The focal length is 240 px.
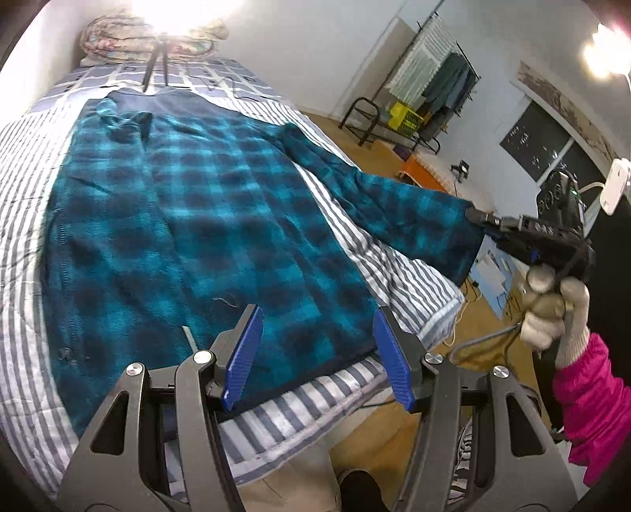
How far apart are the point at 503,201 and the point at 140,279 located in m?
3.520

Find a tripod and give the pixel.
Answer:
[160, 46]

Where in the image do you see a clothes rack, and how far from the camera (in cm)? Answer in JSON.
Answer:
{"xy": [417, 94], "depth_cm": 176.3}

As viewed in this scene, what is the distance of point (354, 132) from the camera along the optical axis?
1.990m

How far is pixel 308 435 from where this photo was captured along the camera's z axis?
0.526ft

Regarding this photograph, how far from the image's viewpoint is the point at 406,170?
165.1 cm

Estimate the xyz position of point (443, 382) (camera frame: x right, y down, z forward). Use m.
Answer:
(0.043, 0.045, 0.064)

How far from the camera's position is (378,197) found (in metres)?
0.406

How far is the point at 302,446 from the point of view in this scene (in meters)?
0.153

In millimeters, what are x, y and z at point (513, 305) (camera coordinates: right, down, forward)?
(1577, 452, 1411)

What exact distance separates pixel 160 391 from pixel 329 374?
6.98 inches

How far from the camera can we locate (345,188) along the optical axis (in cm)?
43.2

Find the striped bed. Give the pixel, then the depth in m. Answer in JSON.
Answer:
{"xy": [398, 275], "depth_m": 0.373}

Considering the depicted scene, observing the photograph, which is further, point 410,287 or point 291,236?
point 410,287

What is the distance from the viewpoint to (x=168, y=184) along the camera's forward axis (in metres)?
0.257

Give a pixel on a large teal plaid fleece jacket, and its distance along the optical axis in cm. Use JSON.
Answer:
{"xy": [189, 220], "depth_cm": 23.3}

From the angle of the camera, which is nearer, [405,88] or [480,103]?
[405,88]

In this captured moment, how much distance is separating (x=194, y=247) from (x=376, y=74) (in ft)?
8.080

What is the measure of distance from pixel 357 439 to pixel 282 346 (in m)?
0.436

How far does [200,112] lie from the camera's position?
406 mm

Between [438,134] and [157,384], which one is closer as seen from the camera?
[157,384]
